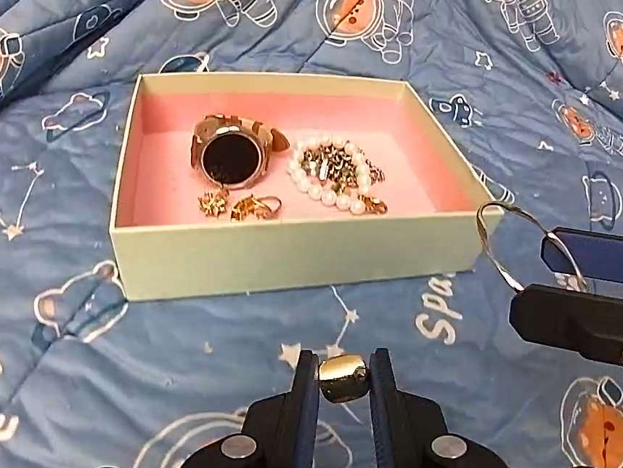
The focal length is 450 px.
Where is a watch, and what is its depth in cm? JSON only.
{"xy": [232, 150], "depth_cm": 25.5}
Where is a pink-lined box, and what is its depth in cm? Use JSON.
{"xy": [172, 251], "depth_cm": 18.4}
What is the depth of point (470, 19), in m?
0.44
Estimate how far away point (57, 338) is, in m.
0.17
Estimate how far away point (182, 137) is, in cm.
29.4
